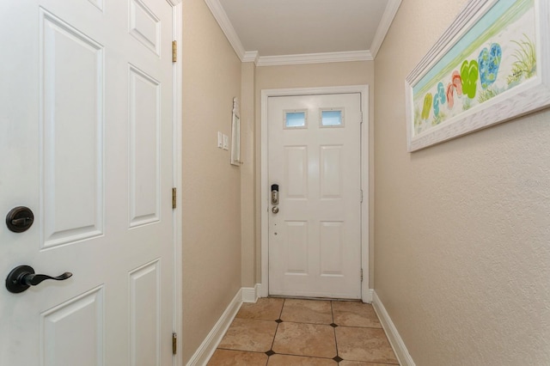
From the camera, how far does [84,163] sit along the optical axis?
2.93 feet

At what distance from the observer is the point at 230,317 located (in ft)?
7.58

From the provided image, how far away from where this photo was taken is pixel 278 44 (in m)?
2.52

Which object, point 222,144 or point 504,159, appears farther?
point 222,144

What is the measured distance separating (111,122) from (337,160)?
211cm

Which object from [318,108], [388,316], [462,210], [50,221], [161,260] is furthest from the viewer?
[318,108]

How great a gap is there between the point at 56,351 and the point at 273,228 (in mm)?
2107

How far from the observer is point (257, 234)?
2.79 meters

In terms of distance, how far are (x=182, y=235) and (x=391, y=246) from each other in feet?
4.96

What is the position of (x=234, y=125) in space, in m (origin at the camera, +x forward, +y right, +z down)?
(2.43, -0.36, -0.52)

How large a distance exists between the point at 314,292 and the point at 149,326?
186 centimetres

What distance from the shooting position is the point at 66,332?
32.7 inches

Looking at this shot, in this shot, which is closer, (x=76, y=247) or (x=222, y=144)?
(x=76, y=247)

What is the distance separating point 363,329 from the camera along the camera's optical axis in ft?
7.16

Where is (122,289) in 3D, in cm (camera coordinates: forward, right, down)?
(107, -60, 42)

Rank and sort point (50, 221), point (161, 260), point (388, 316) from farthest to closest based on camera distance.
1. point (388, 316)
2. point (161, 260)
3. point (50, 221)

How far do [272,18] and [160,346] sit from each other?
2.30 m

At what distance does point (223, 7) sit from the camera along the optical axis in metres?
2.02

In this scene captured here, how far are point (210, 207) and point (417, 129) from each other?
139 cm

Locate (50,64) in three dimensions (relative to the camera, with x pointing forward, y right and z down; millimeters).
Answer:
(779, -644, -341)

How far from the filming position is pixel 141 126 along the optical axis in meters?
1.18

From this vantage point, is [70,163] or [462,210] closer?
[70,163]

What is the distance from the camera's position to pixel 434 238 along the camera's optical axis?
1301 mm
